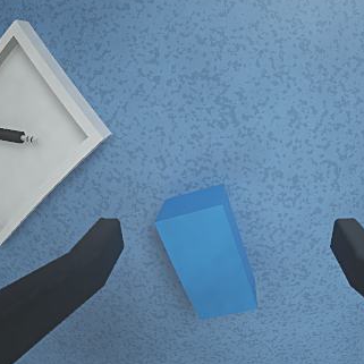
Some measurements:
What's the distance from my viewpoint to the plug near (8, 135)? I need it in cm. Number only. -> 18.7
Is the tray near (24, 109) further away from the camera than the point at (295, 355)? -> No
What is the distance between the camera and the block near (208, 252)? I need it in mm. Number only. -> 171
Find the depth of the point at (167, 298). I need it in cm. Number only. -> 22.7
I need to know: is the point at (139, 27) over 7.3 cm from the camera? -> Yes
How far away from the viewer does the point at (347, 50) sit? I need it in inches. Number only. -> 5.8
